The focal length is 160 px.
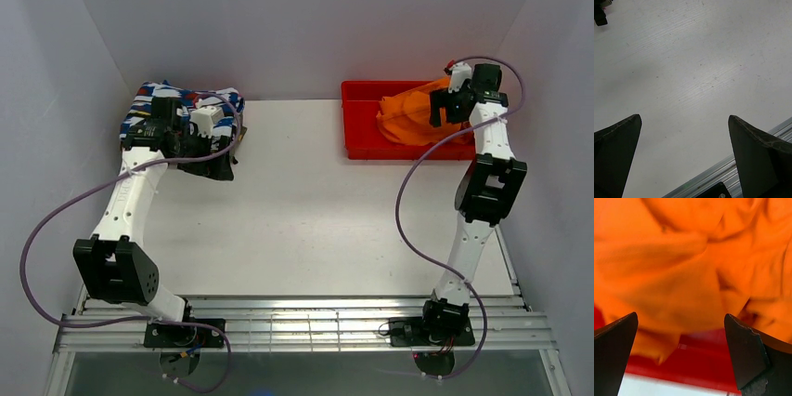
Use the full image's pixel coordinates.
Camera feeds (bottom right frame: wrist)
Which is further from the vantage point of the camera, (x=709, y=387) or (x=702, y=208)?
(x=702, y=208)

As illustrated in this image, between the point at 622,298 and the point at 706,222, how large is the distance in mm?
159

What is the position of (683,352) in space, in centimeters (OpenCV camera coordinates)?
(-1.4, 8.3, 23.8)

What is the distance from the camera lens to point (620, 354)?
111mm

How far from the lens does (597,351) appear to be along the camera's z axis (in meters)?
0.082

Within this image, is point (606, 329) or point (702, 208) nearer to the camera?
point (606, 329)

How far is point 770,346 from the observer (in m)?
0.076

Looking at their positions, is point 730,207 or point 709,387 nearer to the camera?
point 709,387

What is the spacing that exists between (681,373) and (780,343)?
14.4 cm

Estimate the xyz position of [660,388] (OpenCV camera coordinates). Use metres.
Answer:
(-0.055, 0.156, 0.269)

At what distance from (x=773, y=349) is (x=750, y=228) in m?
0.219

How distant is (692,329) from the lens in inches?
9.71

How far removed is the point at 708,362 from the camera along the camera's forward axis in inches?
9.04

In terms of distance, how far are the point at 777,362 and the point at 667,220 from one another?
0.218 m

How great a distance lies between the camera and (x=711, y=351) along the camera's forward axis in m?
0.258

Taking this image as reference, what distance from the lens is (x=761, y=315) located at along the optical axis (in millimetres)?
232

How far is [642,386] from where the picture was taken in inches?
10.44
